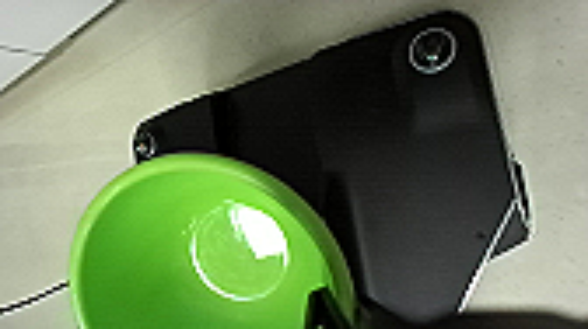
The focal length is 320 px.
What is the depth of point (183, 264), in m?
0.174
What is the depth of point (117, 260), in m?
0.156
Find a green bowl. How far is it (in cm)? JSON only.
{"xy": [204, 250], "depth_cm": 17.7}
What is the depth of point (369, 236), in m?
0.419
